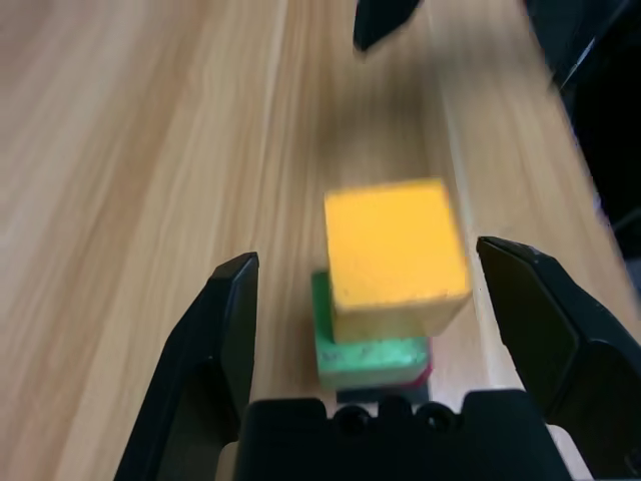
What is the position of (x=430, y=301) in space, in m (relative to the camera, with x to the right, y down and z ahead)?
(0.033, 0.018, 0.119)

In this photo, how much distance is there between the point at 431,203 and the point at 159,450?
10.5 cm

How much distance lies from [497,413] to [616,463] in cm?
3.7

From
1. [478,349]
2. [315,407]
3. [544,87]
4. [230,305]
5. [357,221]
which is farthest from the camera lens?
[544,87]

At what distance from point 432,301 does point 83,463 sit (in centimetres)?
18.7

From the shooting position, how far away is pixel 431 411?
6.2cm

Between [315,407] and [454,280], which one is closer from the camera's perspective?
[315,407]

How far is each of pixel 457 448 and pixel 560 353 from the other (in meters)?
0.04

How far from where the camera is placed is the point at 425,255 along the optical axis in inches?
4.92

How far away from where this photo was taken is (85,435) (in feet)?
0.65

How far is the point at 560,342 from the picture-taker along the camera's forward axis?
0.08 metres

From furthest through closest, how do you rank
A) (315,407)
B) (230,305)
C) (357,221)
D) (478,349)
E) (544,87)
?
(544,87)
(478,349)
(357,221)
(230,305)
(315,407)

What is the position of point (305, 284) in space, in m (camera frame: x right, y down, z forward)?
(-0.009, 0.025, 0.243)

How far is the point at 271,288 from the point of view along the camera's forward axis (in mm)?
240

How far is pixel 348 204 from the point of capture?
0.437 feet

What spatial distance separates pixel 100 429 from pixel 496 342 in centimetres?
21.5

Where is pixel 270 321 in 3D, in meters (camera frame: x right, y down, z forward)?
(-0.029, 0.045, 0.230)

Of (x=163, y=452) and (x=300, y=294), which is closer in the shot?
(x=163, y=452)

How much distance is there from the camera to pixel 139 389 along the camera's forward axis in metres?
0.21

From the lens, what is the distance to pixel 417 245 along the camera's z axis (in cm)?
12.7

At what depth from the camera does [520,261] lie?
0.10 meters
